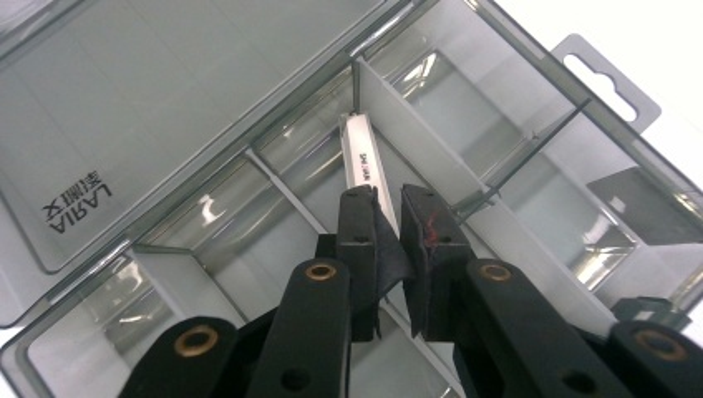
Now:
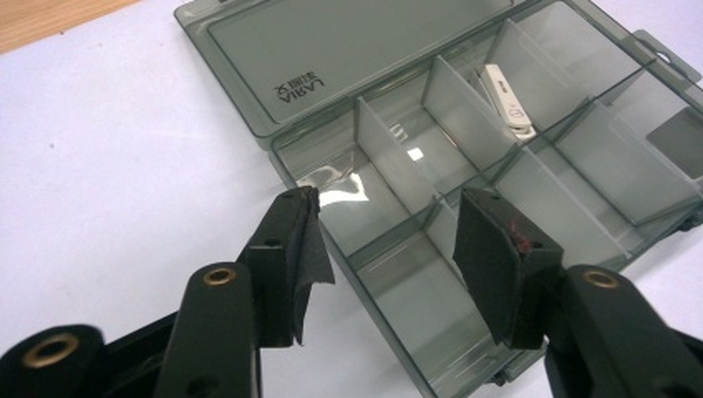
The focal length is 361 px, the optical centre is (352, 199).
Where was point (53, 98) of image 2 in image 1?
out of view
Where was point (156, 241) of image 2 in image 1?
out of view
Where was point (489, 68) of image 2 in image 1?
[352, 126]
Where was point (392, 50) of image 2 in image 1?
[227, 91]
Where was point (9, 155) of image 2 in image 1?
out of view
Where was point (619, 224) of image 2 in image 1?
hidden
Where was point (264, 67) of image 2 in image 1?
[48, 151]
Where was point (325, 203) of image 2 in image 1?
hidden
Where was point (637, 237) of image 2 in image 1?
hidden
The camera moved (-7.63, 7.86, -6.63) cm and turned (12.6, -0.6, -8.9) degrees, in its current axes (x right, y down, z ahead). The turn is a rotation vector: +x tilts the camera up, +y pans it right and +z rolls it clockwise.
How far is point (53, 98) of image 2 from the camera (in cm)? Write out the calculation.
In image 1: out of view, so can't triangulate
Depth by eye ~ 22.0 cm
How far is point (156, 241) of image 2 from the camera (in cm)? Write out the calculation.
In image 1: out of view, so can't triangulate
Depth by eye ~ 18.8 cm
